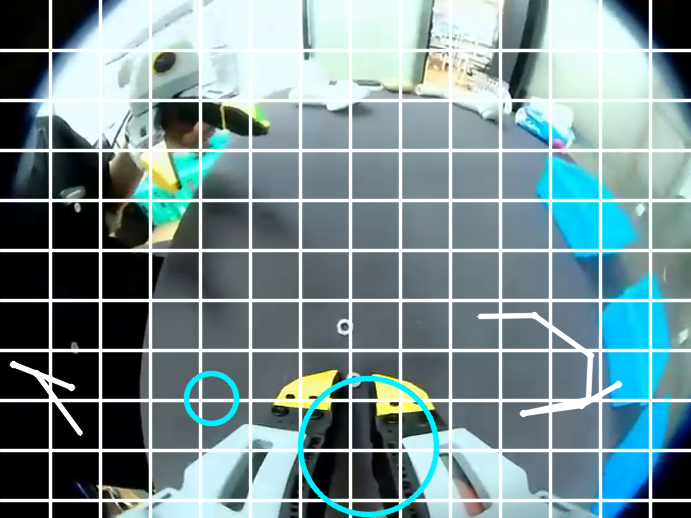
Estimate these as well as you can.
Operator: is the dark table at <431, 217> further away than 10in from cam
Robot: no
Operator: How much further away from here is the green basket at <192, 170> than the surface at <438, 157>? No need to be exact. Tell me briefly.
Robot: It's 28in deeper.
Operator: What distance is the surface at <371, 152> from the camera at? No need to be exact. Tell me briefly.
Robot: It's 9in away.
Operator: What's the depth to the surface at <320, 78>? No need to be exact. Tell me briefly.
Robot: Approximately 44in.
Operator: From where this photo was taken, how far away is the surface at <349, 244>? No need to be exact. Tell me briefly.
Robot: I'd say 7in.
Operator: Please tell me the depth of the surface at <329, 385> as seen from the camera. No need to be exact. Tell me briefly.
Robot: Roughly 3in from the viewpoint.
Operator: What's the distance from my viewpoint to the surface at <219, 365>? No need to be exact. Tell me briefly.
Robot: It's roughly 5in from the lens.
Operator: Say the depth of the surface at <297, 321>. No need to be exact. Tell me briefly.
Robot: Roughly 5in from the viewpoint.
